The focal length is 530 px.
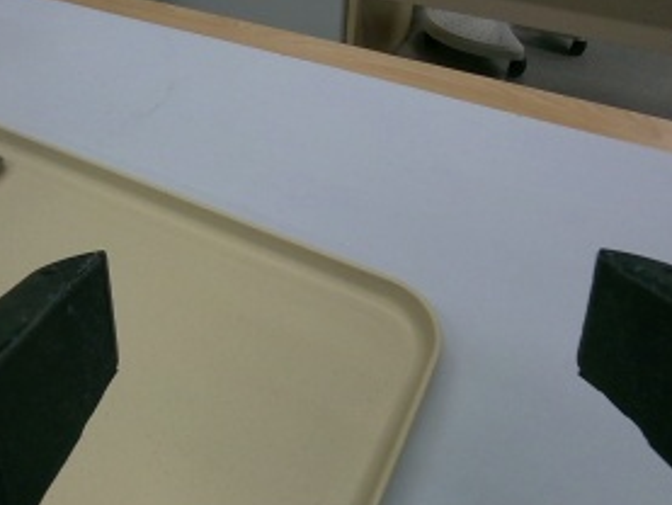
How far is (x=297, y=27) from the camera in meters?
1.516

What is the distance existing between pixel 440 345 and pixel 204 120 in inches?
9.31

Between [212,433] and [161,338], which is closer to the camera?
[212,433]

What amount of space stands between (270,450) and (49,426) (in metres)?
0.141

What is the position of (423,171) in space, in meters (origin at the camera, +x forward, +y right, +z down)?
(0.339, 0.055, -0.052)

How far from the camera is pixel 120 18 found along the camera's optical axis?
49.2 centimetres

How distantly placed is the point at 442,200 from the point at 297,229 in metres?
0.091

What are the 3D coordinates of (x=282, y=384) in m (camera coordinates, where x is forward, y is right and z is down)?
(0.219, -0.022, 0.055)

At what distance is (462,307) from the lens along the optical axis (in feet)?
0.851

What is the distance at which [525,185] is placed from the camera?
33.5cm

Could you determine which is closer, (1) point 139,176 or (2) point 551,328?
(2) point 551,328

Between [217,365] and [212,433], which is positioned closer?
[212,433]

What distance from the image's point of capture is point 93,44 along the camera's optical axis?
44.5 cm

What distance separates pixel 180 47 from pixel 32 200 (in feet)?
0.736

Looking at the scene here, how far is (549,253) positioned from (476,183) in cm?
6.6

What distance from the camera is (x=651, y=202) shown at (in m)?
0.331

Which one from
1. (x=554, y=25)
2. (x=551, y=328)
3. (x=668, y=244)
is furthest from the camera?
(x=554, y=25)

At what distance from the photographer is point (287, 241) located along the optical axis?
0.267m

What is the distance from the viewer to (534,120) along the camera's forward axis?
1.292 ft

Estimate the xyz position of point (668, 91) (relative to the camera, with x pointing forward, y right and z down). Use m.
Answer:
(1.755, 1.069, -0.522)

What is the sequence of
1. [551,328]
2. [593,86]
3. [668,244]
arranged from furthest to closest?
[593,86] > [668,244] > [551,328]

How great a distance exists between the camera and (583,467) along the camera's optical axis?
0.677 ft

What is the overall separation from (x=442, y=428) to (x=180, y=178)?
0.207 metres
